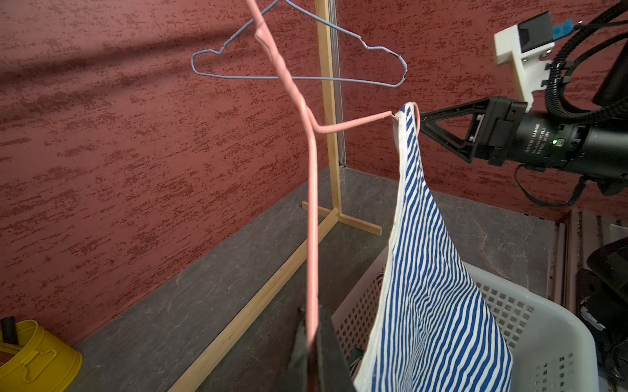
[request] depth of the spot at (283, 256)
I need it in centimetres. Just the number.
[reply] 58.6
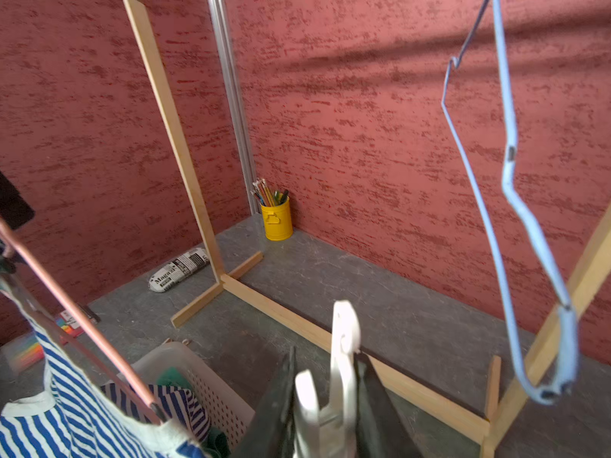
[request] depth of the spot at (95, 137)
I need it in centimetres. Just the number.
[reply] 64.5
